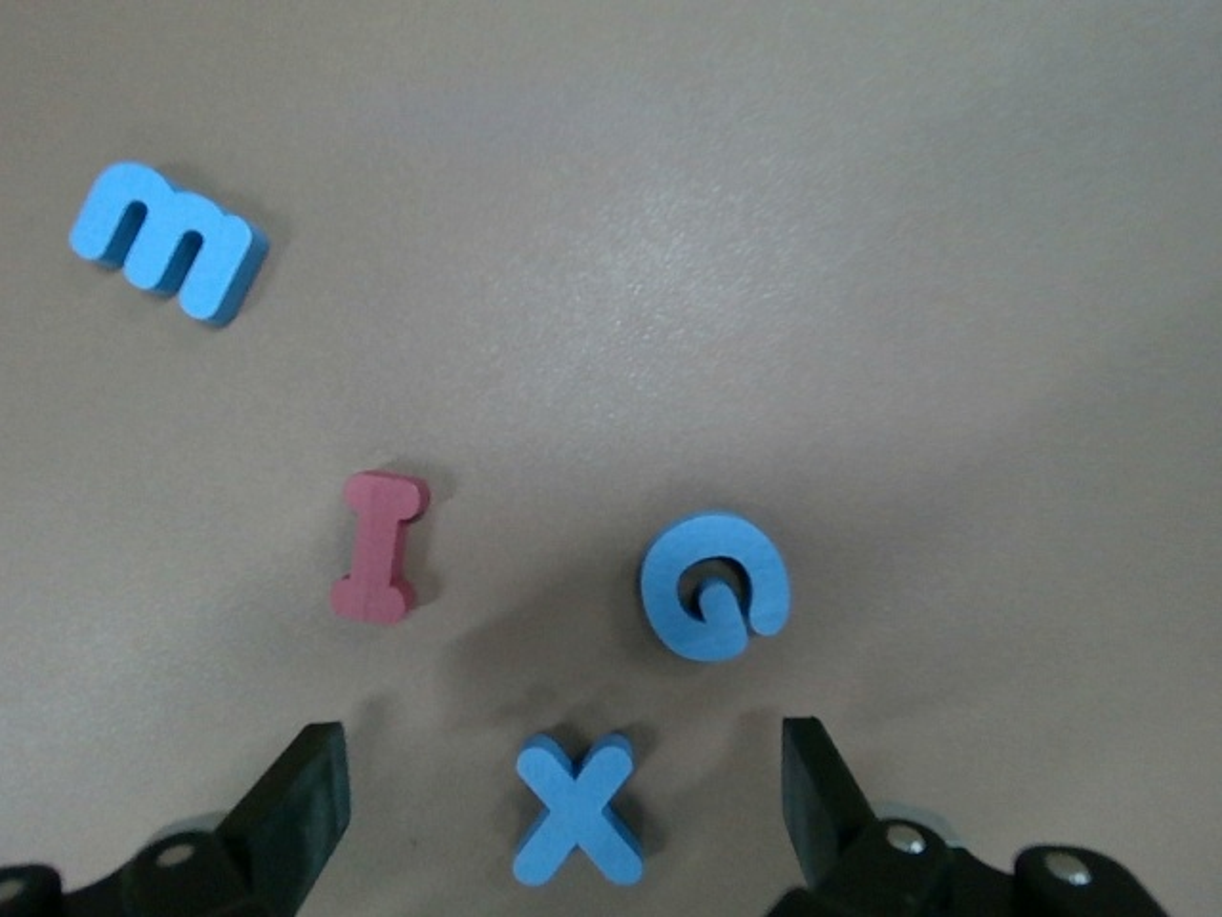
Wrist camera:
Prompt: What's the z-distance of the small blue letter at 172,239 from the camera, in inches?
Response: 6.2 in

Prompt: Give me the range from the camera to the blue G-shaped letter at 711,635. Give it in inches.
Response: 6.3 in

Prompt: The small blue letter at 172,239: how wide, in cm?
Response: 2.4 cm

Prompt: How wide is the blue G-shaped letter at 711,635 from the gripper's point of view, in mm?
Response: 31 mm

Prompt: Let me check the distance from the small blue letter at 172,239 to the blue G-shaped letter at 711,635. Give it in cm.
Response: 14.4 cm

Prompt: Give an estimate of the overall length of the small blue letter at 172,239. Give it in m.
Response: 0.038 m

